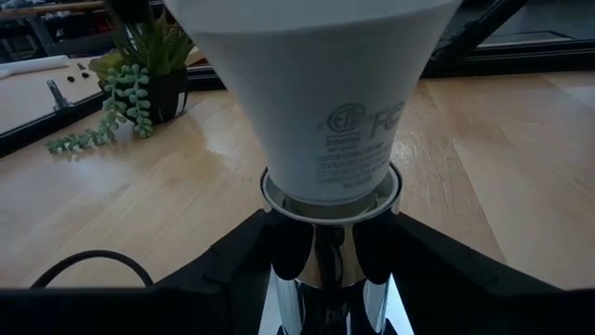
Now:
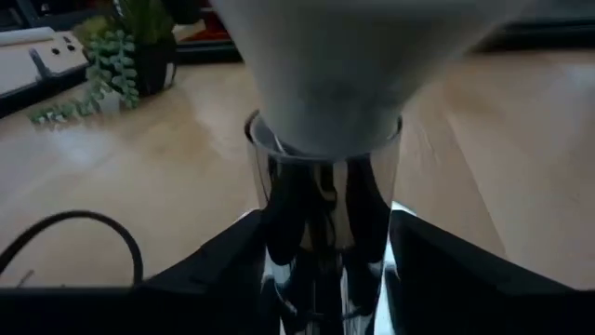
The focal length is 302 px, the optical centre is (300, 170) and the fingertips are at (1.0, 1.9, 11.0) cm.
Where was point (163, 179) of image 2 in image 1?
[176, 210]
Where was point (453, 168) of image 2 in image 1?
[461, 197]
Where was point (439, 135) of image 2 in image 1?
[446, 163]
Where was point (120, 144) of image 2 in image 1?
[134, 175]
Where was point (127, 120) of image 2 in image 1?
[141, 149]
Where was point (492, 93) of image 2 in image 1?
[496, 118]
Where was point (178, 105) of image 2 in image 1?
[190, 133]
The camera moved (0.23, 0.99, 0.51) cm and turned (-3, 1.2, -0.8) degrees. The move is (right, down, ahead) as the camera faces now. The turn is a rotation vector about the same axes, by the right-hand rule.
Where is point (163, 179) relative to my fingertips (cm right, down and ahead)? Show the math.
Match in image 1: (176, 210)
Lens distortion: small
With the camera's turn undone = (176, 210) rotated by (3, -1.2, 0.8) degrees = (169, 193)
Shift in y = 193 - 179 = 14 px
Pixels from centre = 193 - 170 = 23 px
Depth = (focal length * move down - pixels from centre * move ahead) / shift = (302 * 0.99 - 23 * 0.51) / 14 = (298.98 - 11.73) / 14 = 287.25 / 14 = 20.5 cm
Right of the camera = (x - centre x) * depth / focal length = (163 - 300) * 20.5 / 302 = -9.3 cm
Down from the camera = (y - centre y) * depth / focal length = (179 - 170) * 20.5 / 302 = 0.6 cm
Offset = (right, down, depth) - fingertips = (-9.3, 0.6, 20.5) - (1.0, 1.9, 11.0) = (-10.3, -1.3, 9.5) cm
Between the fingers? no
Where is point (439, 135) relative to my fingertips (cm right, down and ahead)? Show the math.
Match in image 1: (446, 163)
Lens distortion: small
With the camera's turn undone = (446, 163) rotated by (3, -1.2, 0.8) degrees = (439, 149)
Shift in y = 149 - 135 = 14 px
Pixels from centre = 149 - 170 = -21 px
Depth = (focal length * move down - pixels from centre * move ahead) / shift = (302 * 0.99 - (-21) * 0.51) / 14 = (298.98 - (-10.71)) / 14 = 309.69 / 14 = 22.1 cm
Right of the camera = (x - centre x) * depth / focal length = (439 - 300) * 22.1 / 302 = 10.2 cm
Down from the camera = (y - centre y) * depth / focal length = (135 - 170) * 22.1 / 302 = -2.6 cm
Offset = (right, down, depth) - fingertips = (10.2, -2.6, 22.1) - (1.0, 1.9, 11.0) = (9.2, -4.5, 11.1) cm
Between the fingers? no
